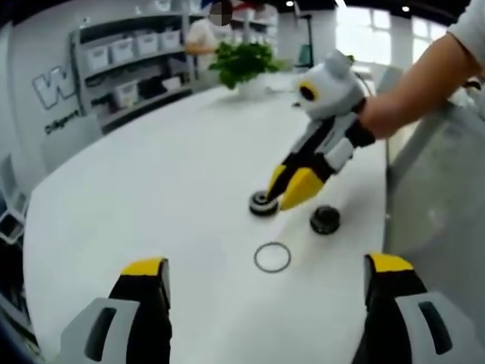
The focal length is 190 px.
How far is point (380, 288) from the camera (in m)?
0.064
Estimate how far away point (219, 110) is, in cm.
79.3
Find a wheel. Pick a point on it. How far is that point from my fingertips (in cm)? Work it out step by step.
Where the fingertips would meet: at (268, 260), depth ≈ 11.6 cm
Wheel: at (261, 207), depth ≈ 26.6 cm
Ahead = object depth - fingertip depth = 26.6 - 11.6 = 15.0 cm
Right of the fingertips ≈ -0.7 cm
Down from the fingertips ≈ -0.5 cm
Straight-line distance = √(ahead² + right² + down²) = √(15.0² + (-0.7)² + (-0.5)²) = 15.0 cm
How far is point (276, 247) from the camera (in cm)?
23.0
